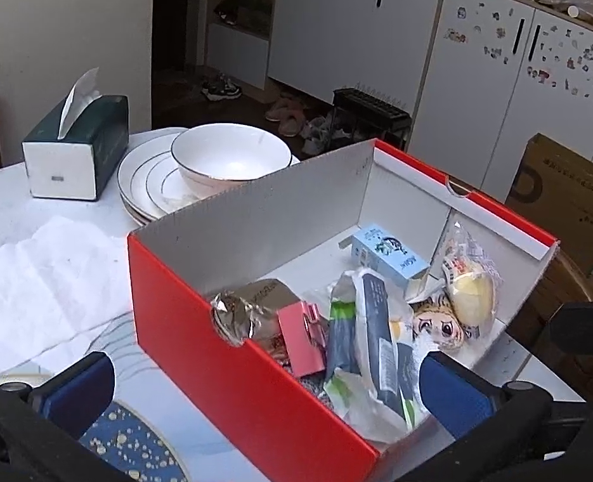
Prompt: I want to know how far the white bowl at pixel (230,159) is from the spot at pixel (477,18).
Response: 1674 mm

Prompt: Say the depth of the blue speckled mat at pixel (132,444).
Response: 287 mm

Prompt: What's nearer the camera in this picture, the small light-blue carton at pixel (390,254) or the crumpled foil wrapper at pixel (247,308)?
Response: the crumpled foil wrapper

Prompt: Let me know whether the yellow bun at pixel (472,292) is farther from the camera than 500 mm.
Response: nope

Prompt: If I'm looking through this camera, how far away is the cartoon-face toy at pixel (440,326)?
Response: 382 mm

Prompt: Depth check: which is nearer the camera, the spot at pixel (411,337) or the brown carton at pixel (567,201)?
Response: the spot at pixel (411,337)

